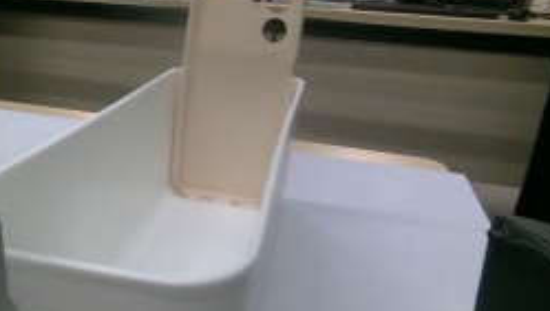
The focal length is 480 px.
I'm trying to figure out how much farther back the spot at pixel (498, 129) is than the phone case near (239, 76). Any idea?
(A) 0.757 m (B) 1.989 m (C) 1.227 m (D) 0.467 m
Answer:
(C)
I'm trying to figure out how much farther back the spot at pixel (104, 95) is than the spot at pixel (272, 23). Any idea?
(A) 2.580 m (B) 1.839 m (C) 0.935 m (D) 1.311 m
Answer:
(D)
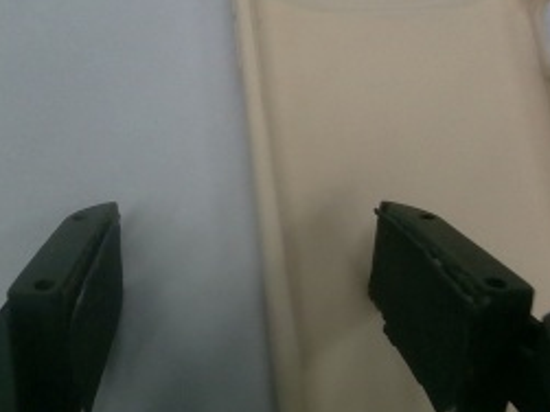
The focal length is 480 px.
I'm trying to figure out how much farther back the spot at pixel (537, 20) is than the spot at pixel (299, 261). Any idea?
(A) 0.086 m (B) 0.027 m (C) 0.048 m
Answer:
(B)
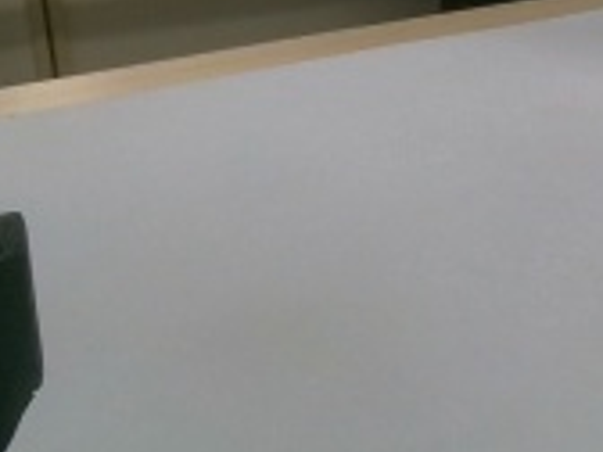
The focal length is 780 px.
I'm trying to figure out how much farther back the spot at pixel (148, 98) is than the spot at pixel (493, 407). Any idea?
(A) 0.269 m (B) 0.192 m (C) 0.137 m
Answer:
(B)
